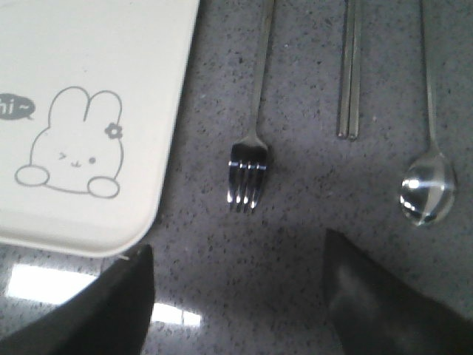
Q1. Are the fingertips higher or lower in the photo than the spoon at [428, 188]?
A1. Lower

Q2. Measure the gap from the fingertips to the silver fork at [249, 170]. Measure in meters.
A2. 0.125 meters

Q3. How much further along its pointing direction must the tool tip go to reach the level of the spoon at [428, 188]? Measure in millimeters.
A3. 127 millimeters

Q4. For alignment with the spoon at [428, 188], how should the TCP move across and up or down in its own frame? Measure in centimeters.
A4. Right: 12.5 centimeters, then down: 2.7 centimeters

